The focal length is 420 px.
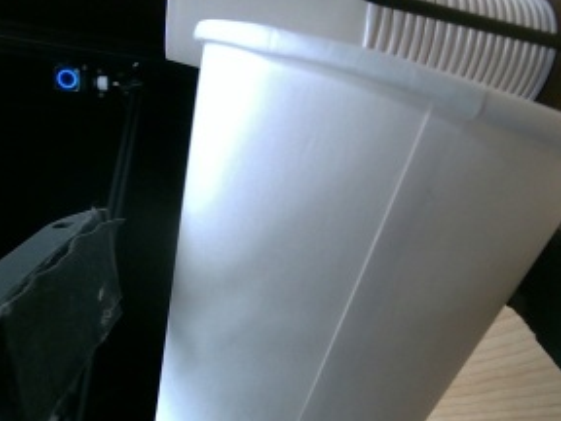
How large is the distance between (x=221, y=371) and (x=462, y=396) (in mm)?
241

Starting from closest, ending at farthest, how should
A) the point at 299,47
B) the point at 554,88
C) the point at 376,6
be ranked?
the point at 299,47 → the point at 376,6 → the point at 554,88

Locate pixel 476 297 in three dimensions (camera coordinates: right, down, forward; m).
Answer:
(0.030, 0.013, 0.066)

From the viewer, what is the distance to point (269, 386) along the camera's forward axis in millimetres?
79

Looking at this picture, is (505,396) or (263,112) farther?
(505,396)

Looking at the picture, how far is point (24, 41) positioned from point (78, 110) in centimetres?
23.3

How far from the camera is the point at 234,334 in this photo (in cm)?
7.9

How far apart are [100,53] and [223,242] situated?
1.373m

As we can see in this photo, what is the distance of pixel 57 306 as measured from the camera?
6.7 centimetres

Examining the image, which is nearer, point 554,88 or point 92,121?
point 554,88

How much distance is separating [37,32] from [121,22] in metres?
0.243

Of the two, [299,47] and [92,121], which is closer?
[299,47]

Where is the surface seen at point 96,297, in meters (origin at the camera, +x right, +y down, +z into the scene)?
(-0.034, 0.016, 0.078)

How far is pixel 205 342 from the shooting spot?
8.5 centimetres

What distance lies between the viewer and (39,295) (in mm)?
62

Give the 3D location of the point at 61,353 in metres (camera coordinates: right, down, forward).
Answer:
(-0.035, 0.023, 0.067)

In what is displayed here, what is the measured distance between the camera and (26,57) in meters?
1.233

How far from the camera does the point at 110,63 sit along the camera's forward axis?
1267 mm

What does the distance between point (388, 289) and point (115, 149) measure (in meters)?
1.367

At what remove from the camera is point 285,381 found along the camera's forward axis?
7.8 centimetres

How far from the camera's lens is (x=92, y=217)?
0.269ft

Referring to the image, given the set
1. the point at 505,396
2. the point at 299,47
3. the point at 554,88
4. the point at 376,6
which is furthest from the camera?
the point at 505,396
